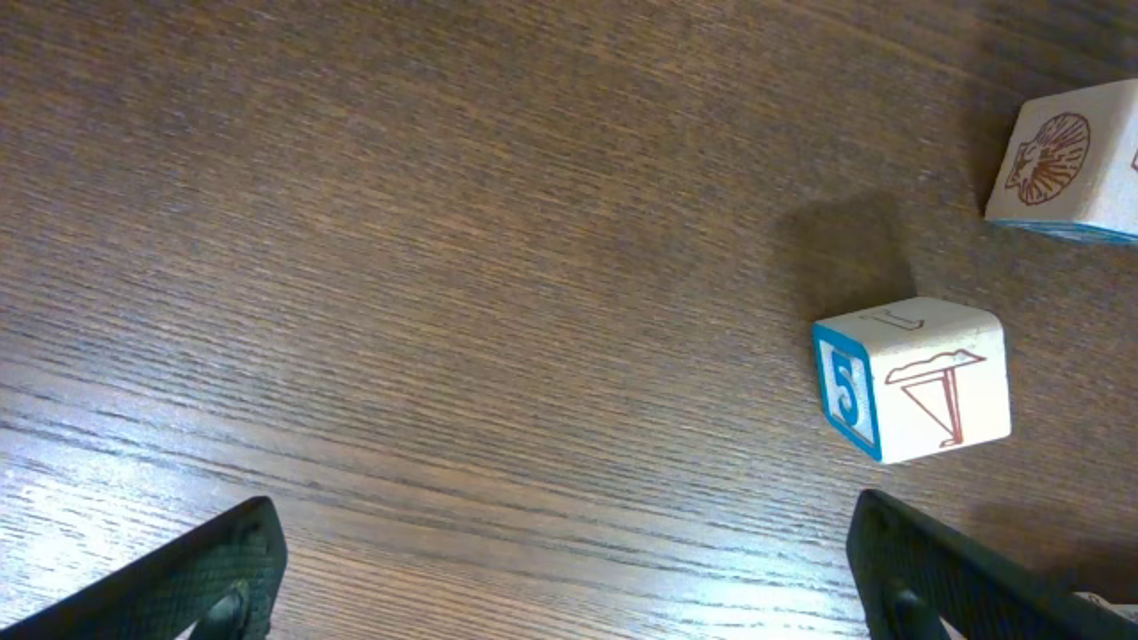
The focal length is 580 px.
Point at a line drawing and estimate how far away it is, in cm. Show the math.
Position in the image: (927, 372)
Edges: (885, 380), (957, 399)
Size in the image = sqrt((957 - 885)^2 + (399 - 380)^2) = 74 px
Actual size: about 1.8 cm
Distance from the camera = focal length * actual size / size in the image = 580 * 1.8 / 74 = 14.1 cm
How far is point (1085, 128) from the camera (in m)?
0.126
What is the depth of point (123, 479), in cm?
16.2
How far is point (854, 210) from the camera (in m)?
0.152
